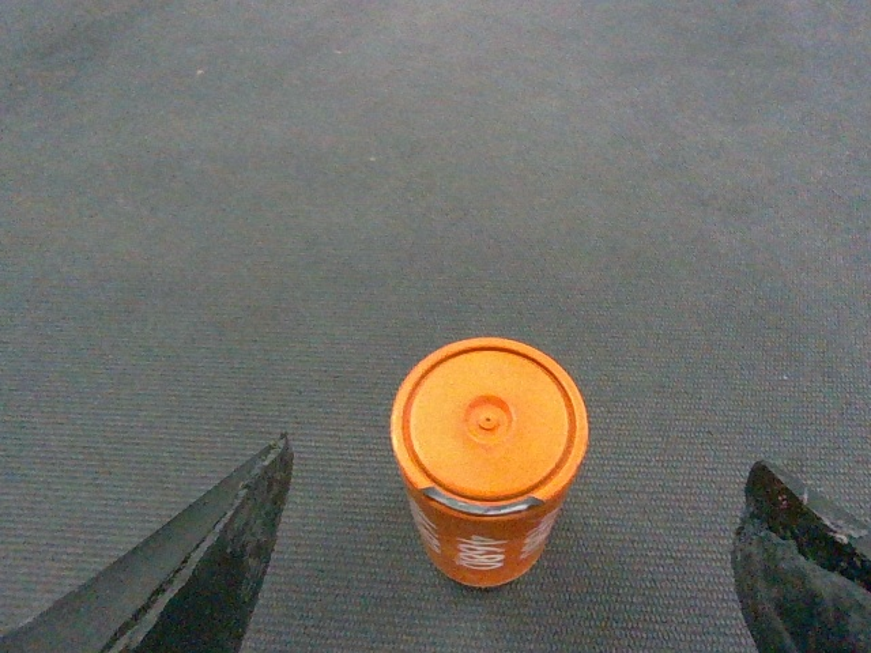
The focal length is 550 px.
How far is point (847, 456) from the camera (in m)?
0.203
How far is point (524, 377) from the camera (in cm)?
13.0
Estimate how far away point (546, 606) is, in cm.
17.4
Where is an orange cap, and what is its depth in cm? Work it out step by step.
Pixel: (487, 422)
Opposite edges: (392, 421), (585, 421)
Apparent size = 585 - 392 = 193 px
True size ~ 4.4 cm
Depth = focal length * true size / apparent size = 550 * 4.4 / 193 = 12.5 cm
